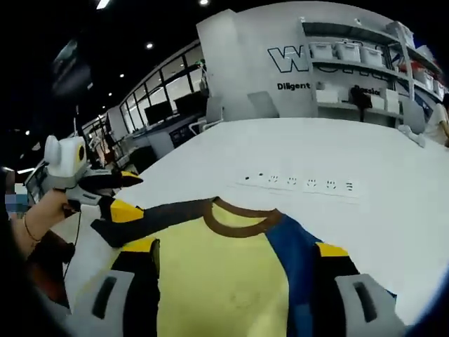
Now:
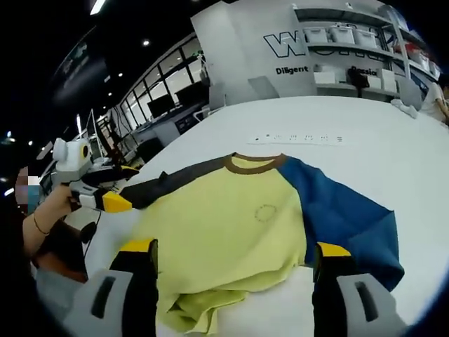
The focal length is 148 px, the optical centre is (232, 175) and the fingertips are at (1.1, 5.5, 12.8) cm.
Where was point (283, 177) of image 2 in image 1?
[273, 250]
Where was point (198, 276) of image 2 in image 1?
out of view
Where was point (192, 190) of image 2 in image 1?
[164, 243]
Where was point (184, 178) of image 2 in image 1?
[158, 223]
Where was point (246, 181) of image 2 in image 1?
[226, 246]
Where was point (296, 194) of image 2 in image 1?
[285, 281]
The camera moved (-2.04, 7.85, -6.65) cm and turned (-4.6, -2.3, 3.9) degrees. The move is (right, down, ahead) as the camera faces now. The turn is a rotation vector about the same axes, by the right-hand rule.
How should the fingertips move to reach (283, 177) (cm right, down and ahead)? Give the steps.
In image 1: (273, 250)
Lens distortion: too large to triangulate
Depth ~ 24.9 cm
Right of the camera ~ 8.9 cm
Down from the camera ~ 0.4 cm
Offset = (right, down, depth) - fingertips = (8.9, 0.4, 24.9) - (1.1, 5.5, 12.8) = (7.8, -5.1, 12.1) cm
If I closed now, would that point be between the fingertips? no
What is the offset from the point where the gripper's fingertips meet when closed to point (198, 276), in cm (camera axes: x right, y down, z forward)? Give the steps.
In image 1: out of view, so can't triangulate
Depth ~ 15.5 cm
Right of the camera ~ -4.4 cm
Down from the camera ~ 12.9 cm
Offset = (right, down, depth) - fingertips = (-4.4, 12.9, 15.5) - (1.1, 5.5, 12.8) = (-5.5, 7.4, 2.7) cm
If I closed now, would that point be between the fingertips? no
